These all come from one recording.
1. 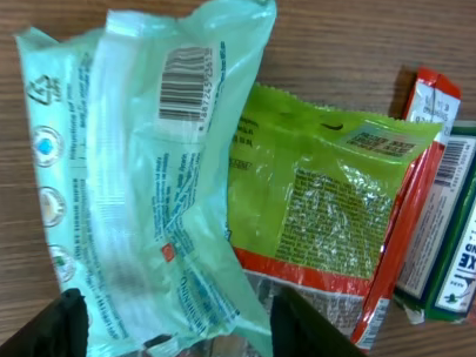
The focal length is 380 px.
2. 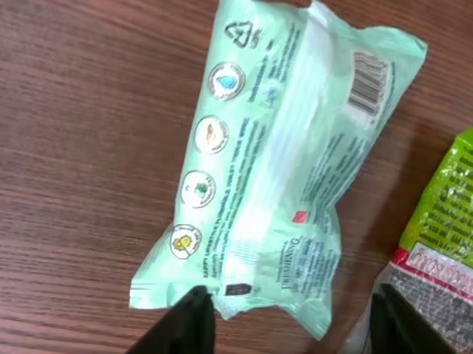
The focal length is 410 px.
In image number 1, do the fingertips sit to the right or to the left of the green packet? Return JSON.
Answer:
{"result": "left"}
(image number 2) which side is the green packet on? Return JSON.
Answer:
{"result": "right"}
